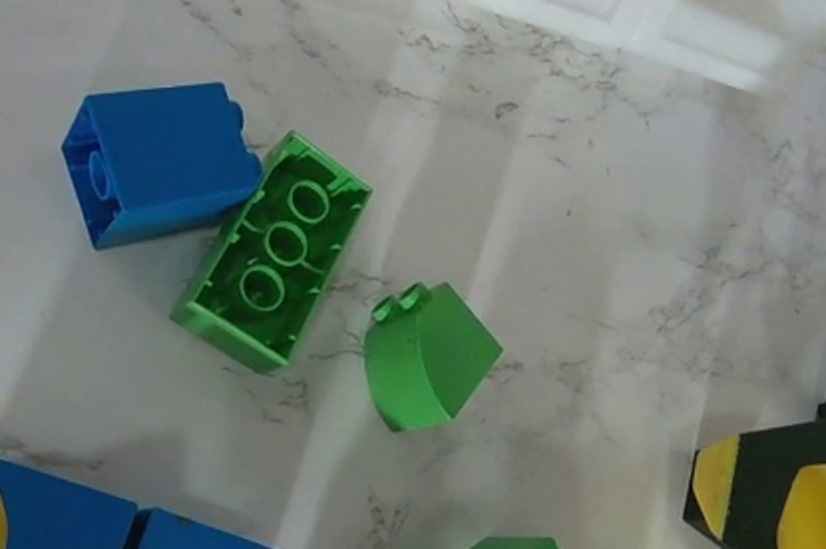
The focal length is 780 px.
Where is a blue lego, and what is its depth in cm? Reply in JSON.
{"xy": [162, 164], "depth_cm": 19.7}
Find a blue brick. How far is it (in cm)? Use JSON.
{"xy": [64, 526], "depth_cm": 16.1}
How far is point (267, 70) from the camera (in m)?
0.26
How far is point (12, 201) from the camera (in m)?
0.21
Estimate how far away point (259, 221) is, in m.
0.23
